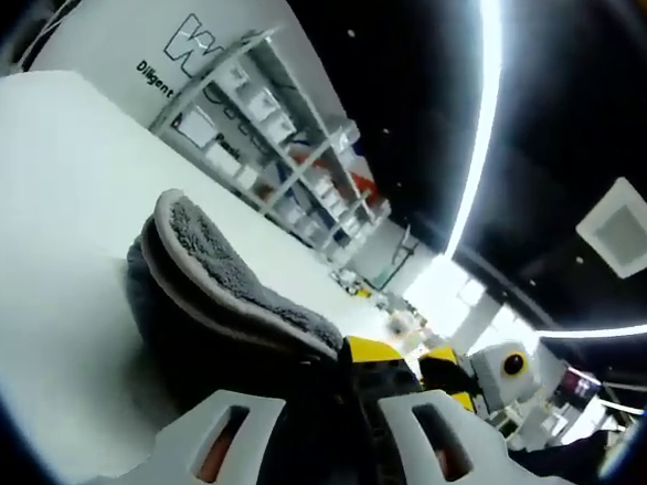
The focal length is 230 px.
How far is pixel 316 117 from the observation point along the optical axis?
229.2cm

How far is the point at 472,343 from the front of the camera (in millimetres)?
4323

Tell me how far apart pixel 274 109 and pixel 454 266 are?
17.659 feet

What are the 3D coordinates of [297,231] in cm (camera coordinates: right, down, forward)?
(-37.9, -16.1, 341.2)

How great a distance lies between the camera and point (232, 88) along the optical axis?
1641 mm

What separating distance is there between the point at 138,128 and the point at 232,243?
0.52 m

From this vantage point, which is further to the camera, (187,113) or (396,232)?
(396,232)

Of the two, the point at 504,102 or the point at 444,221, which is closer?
the point at 504,102

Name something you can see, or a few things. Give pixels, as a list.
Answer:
- grey towel [223,290]

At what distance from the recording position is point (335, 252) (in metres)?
4.86

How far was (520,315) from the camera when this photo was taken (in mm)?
3979

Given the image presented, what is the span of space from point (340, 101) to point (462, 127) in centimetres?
189.9

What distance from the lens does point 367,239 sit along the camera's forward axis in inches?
233.34

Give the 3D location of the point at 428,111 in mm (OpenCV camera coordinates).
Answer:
(1260, -1559, 2276)

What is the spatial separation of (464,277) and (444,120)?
4200mm

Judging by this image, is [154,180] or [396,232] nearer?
[154,180]

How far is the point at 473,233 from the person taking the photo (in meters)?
3.98

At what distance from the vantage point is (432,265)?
5605mm
